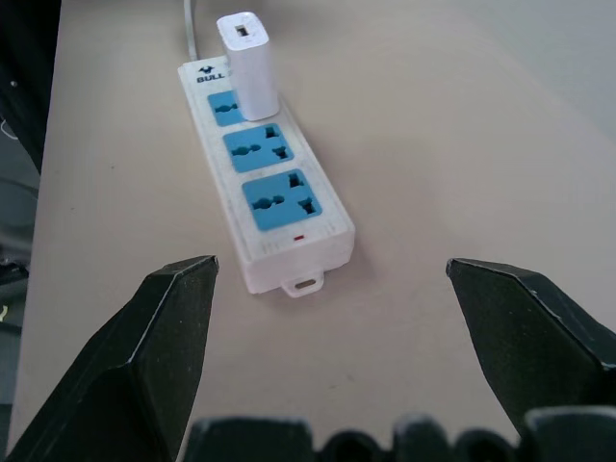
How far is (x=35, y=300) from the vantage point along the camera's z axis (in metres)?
0.198

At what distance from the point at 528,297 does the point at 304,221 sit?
12.7 cm

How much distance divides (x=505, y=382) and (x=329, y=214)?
0.125 metres

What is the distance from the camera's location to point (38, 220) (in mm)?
229

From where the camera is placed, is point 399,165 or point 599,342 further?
point 399,165

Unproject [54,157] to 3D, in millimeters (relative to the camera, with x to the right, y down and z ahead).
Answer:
(-174, -51, 263)

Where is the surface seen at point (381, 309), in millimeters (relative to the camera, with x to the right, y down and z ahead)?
(39, 40, 195)

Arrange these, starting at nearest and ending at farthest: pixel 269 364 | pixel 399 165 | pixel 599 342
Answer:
pixel 599 342 < pixel 269 364 < pixel 399 165

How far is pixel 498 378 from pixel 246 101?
0.644ft

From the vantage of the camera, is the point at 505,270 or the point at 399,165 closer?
the point at 505,270

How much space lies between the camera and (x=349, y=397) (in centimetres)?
16.7

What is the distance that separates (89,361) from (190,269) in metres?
0.029

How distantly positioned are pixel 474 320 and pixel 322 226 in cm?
10.5

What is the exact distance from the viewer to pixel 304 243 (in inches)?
7.17

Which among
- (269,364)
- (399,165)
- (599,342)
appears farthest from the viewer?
(399,165)

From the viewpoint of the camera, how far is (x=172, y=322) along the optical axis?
71 millimetres

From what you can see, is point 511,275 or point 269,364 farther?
point 269,364

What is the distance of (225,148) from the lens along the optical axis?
0.221 meters

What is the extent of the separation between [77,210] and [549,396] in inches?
9.90

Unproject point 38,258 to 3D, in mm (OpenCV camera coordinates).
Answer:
(-150, 16, 213)

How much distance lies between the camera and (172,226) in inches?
8.97

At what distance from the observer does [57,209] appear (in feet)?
0.769

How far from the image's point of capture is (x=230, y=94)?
0.818 feet
